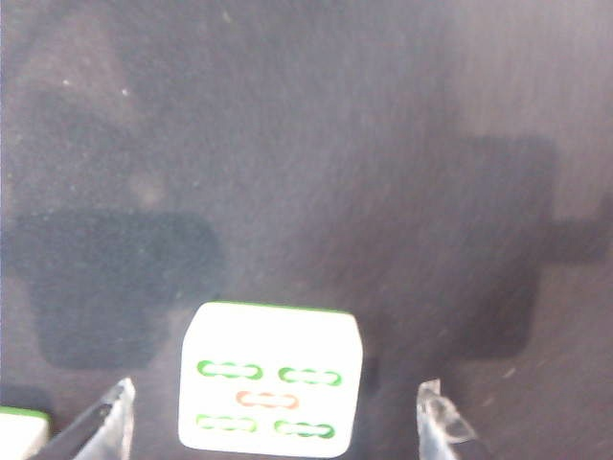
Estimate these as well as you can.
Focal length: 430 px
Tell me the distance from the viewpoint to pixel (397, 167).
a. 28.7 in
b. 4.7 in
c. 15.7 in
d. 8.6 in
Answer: b
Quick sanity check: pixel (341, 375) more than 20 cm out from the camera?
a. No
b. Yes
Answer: a
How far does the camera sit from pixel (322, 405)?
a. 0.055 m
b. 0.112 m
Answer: b
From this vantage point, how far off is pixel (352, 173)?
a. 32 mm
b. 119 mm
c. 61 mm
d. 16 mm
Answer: b
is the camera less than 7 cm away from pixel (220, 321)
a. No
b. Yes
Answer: a
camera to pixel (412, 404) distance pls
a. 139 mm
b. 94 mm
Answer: a
